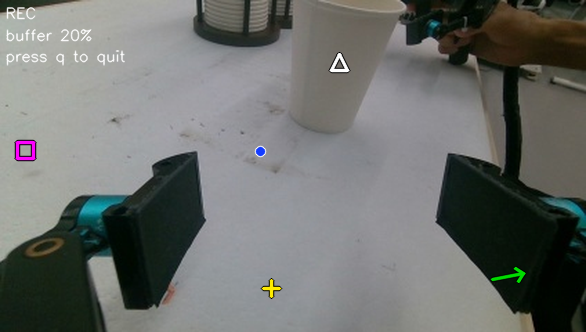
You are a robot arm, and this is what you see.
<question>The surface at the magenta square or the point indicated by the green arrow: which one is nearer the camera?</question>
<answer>the point indicated by the green arrow</answer>
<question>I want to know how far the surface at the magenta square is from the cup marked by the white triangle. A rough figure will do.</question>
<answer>20cm</answer>
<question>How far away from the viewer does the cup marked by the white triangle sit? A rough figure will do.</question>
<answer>20cm</answer>
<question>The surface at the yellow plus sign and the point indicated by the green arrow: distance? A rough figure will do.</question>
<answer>9cm</answer>
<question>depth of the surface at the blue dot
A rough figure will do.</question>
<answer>20cm</answer>
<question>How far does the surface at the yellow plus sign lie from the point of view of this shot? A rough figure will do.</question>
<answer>13cm</answer>
